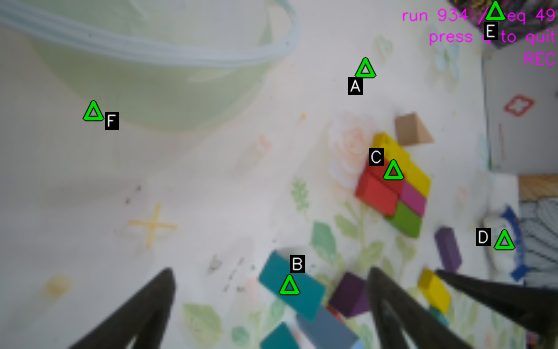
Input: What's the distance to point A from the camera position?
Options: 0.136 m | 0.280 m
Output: 0.280 m
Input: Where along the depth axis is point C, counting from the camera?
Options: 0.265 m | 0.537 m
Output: 0.265 m
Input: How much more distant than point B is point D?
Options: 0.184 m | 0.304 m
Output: 0.184 m
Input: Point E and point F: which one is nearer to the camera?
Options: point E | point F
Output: point F
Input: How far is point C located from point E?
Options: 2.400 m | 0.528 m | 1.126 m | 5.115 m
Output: 0.528 m
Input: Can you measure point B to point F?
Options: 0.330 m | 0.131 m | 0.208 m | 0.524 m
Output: 0.208 m
